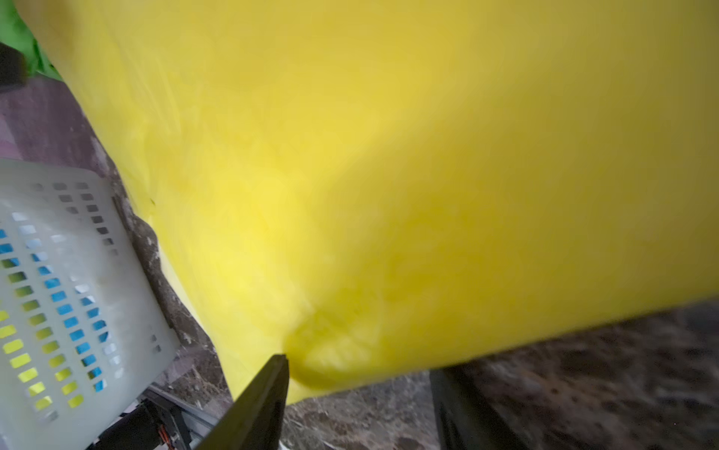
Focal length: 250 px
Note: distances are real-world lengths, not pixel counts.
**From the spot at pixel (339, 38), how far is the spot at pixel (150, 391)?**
about 52.8cm

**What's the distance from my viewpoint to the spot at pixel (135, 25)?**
about 9.7cm

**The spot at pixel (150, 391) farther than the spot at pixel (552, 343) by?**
about 31.0cm

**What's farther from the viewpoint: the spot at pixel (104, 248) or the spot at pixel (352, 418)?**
the spot at pixel (104, 248)

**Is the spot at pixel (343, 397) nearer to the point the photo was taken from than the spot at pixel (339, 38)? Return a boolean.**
false

